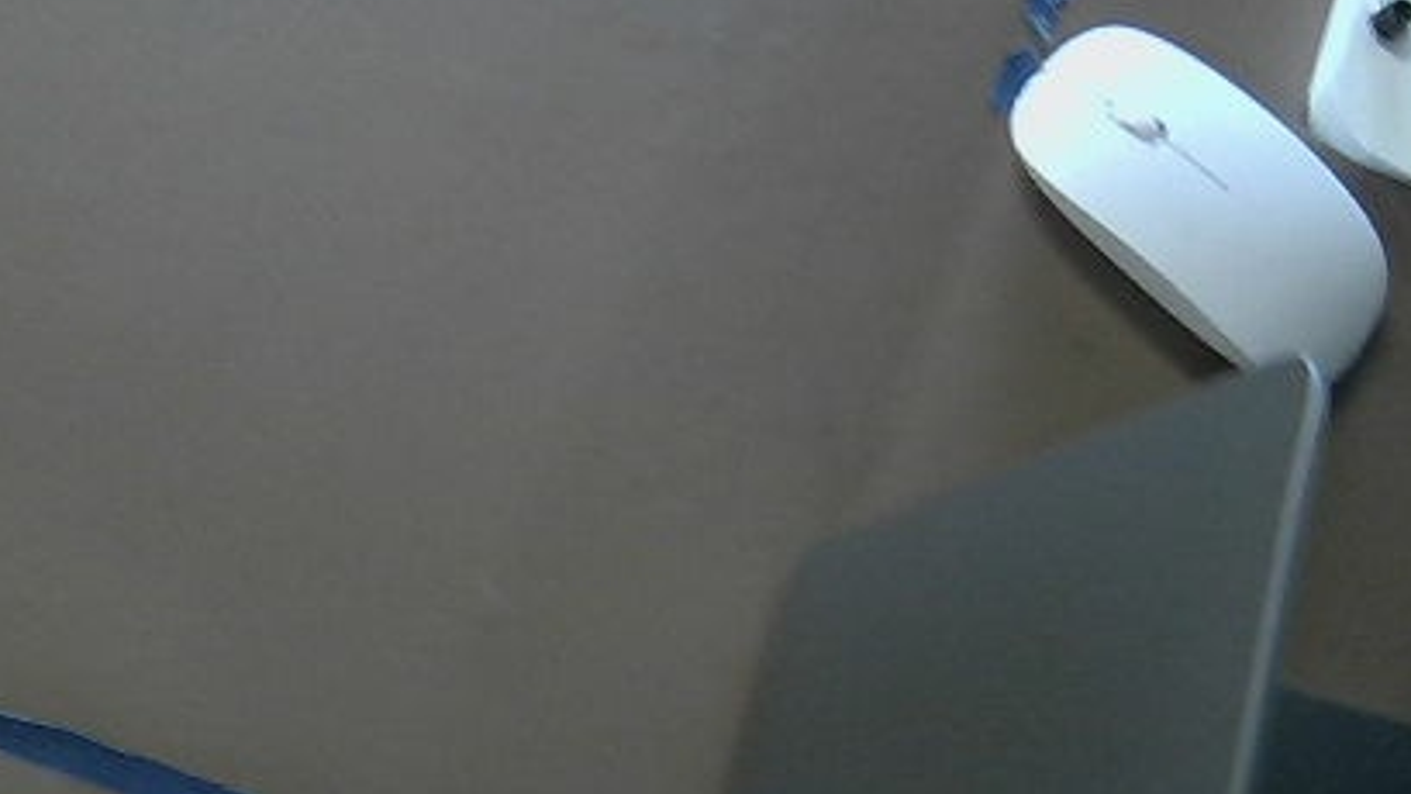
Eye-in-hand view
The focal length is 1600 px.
the mouse real width: 6 cm
the mouse maximum length: 11 cm
